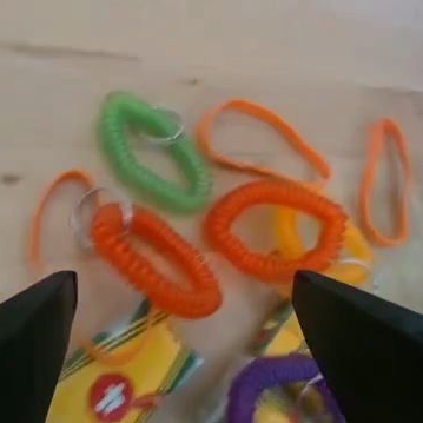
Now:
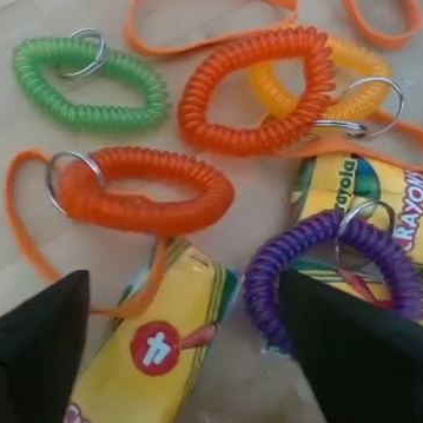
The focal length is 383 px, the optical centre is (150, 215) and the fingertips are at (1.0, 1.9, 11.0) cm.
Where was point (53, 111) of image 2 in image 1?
[117, 159]
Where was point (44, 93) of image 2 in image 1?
[117, 142]
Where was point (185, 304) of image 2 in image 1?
[148, 367]
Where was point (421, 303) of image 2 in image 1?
out of view
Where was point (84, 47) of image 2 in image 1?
[165, 123]
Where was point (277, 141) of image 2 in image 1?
[277, 277]
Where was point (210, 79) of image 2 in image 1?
[246, 200]
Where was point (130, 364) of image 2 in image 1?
[84, 405]
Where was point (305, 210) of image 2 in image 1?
[274, 342]
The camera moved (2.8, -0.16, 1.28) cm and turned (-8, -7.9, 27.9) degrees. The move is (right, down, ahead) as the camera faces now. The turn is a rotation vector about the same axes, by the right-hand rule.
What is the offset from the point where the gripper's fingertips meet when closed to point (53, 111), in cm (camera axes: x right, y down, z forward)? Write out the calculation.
Same point in image 1: (117, 159)
Lens distortion: small
Corrected for the turn = (117, 159) rotated by (8, 7.9, -27.9) degrees = (132, 116)
Shift in x = 132 − 53 = 79 px
Pixels from centre = 132 − 150 = -18 px
Depth = (focal length × move right − pixels from centre × move ahead) / shift = (383 × 2.8 − (-18) × 1.28) / 79 = (1072.4 − (-23.04)) / 79 = 1095.44 / 79 = 13.9 cm
Right of the camera = (x − centre x) × depth / focal length = (53 − 150) × 13.9 / 383 = -3.5 cm
Down from the camera = (y − centre y) × depth / focal length = (111 − 215) × 13.9 / 383 = -3.8 cm
From the fingertips = (right, down, depth) − fingertips = (-3.5, -3.8, 13.9) − (1.0, 1.9, 11.0) = (-4.5, -5.7, 2.9) cm
Between the fingers? no
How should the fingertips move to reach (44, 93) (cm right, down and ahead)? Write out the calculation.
Same point in image 1: (117, 142)
Lens distortion: small
Corrected for the turn = (117, 142) rotated by (8, 7.9, -27.9) degrees = (124, 100)
Shift in x = 124 − 44 = 80 px
Pixels from centre = 124 − 150 = -26 px
Depth = (focal length × move right − pixels from centre × move ahead) / shift = (383 × 2.8 − (-26) × 1.28) / 80 = (1072.4 − (-33.28)) / 80 = 1105.68 / 80 = 13.8 cm
Right of the camera = (x − centre x) × depth / focal length = (44 − 150) × 13.8 / 383 = -3.8 cm
Down from the camera = (y − centre y) × depth / focal length = (93 − 215) × 13.8 / 383 = -4.4 cm
From the fingertips = (right, down, depth) − fingertips = (-3.8, -4.4, 13.8) − (1.0, 1.9, 11.0) = (-4.8, -6.3, 2.8) cm
Between the fingers? no
